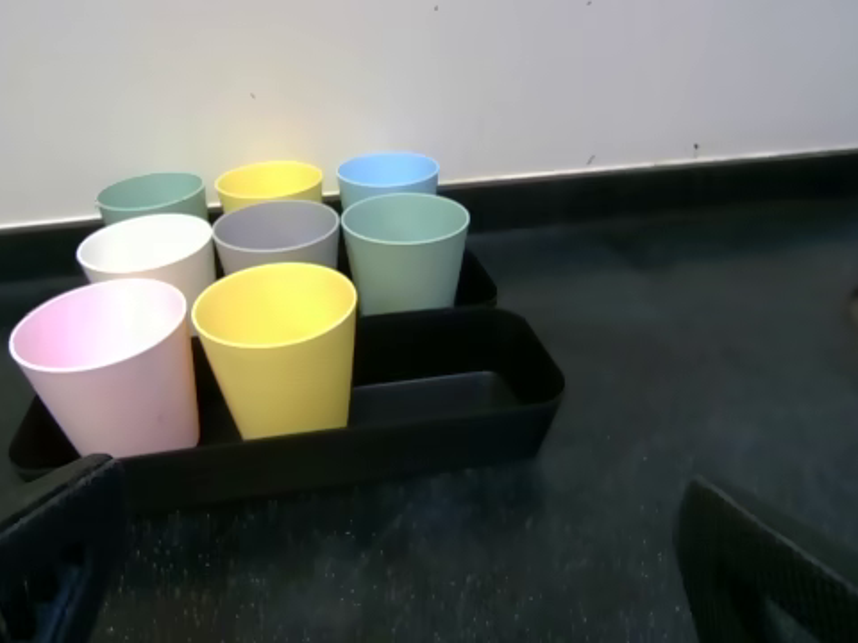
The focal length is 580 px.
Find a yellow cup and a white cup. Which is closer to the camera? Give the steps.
Yellow cup: pixel (272, 313), depth ~ 29.6 cm
White cup: pixel (154, 247), depth ~ 35.0 cm
Depths: 29.6 < 35.0
Answer: yellow cup
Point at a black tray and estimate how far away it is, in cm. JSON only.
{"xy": [460, 383], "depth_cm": 33.8}
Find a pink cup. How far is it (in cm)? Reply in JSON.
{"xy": [99, 345], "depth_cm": 27.9}
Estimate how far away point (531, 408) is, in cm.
26.3
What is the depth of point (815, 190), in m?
0.545
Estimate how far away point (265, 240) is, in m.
0.377
